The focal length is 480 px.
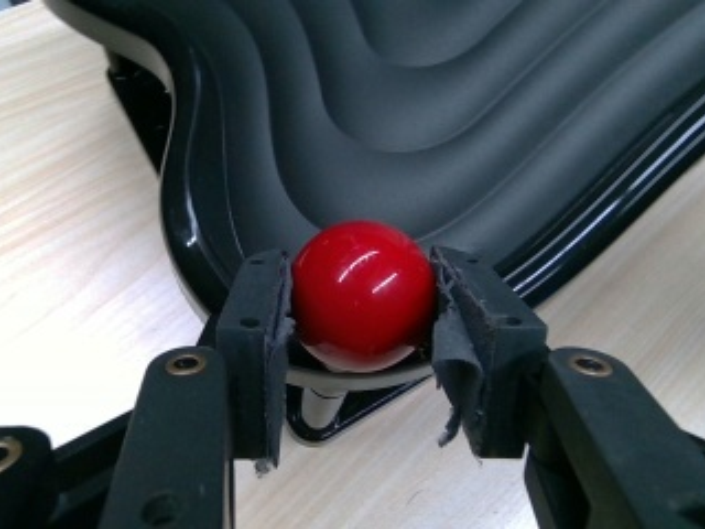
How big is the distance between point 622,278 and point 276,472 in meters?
0.22

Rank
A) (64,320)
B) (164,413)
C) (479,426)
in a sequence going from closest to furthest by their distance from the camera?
(164,413) → (479,426) → (64,320)

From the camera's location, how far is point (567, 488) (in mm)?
67

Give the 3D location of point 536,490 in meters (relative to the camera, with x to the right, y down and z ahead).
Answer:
(0.027, 0.033, 0.071)

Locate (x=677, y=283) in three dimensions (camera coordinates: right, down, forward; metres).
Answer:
(0.186, 0.011, 0.287)

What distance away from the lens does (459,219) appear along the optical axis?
0.552 feet

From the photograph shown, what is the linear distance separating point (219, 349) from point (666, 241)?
0.31m

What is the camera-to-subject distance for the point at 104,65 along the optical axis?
31.6 cm

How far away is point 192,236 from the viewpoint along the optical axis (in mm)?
118

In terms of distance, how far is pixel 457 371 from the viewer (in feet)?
0.27

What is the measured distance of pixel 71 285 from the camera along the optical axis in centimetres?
23.7

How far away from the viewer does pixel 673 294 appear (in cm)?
28.3

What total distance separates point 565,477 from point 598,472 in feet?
0.05

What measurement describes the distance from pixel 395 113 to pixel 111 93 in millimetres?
225

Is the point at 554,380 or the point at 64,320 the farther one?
the point at 64,320

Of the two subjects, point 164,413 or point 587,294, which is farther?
point 587,294

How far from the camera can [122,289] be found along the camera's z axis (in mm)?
240

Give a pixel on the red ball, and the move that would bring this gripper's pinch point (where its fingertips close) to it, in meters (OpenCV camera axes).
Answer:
(362, 292), offset (0.000, -0.002, -0.022)
